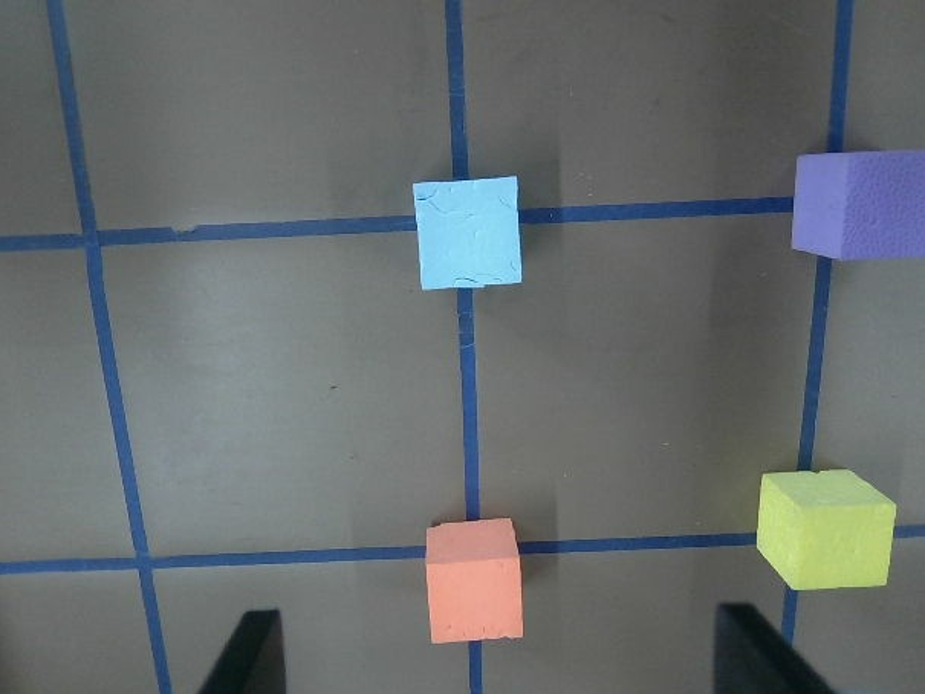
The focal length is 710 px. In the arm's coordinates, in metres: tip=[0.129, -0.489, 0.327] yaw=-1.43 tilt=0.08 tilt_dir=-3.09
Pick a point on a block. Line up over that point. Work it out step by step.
Block: pixel (824, 523)
Where the gripper would land: (463, 357)
Gap right in the image ≈ 0.225 m
Gap up in the image ≈ -0.102 m
Image right, in the arm's axes = (cos(yaw), sin(yaw)) = (cos(-1.43), sin(-1.43)) = (0.140, -0.990)
Image up, in the arm's axes = (-sin(yaw), cos(yaw)) = (0.990, 0.140)
Move = gap right × image right + gap up × image up = 0.225 × (0.140, -0.990) + (-0.102) × (0.990, 0.140) = (-0.069, -0.237) m
Goal = tip + move = (0.129, -0.489) + (-0.069, -0.237) = (0.060, -0.726) m
Distance to move = √((-0.069)² + (-0.237)²) = 0.247 m
Lined up before the move (within 0.02 m)? 0.247 ≥ 0.02, so no
